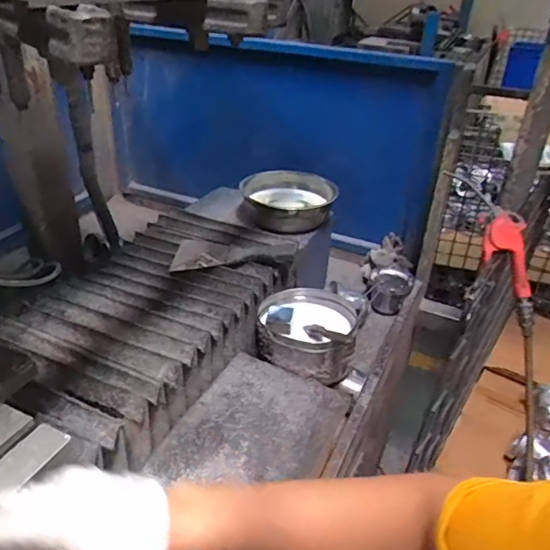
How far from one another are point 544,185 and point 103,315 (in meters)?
0.849

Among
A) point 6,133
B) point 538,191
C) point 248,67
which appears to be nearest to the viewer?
point 6,133

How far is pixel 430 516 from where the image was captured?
0.362 meters

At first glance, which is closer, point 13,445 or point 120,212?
point 13,445

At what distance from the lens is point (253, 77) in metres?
1.213

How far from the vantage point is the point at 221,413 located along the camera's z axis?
68.1 centimetres

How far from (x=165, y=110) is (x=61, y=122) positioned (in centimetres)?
34.5

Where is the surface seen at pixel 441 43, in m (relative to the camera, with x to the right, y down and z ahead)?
(0.717, -1.000, 2.203)

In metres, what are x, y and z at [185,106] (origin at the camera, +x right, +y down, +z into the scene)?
(-0.223, -0.417, 1.264)

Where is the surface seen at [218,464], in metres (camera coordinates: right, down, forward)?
(-0.067, 0.225, 0.608)

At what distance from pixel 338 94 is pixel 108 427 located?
90.2 centimetres

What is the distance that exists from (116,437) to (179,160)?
3.020ft

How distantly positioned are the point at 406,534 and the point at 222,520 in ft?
0.428

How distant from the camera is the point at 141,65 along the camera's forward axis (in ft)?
3.926

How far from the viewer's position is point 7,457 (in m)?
0.422

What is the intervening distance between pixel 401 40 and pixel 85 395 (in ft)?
6.916

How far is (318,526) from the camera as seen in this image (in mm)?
361

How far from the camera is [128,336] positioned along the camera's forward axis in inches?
26.67

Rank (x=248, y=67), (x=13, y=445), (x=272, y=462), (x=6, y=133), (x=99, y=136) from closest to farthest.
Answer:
(x=13, y=445) < (x=272, y=462) < (x=6, y=133) < (x=248, y=67) < (x=99, y=136)

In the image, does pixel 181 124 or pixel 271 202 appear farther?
pixel 181 124

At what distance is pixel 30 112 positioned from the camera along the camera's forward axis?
88.1cm

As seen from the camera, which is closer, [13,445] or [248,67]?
[13,445]

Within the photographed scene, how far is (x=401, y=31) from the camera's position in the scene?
211.5 centimetres
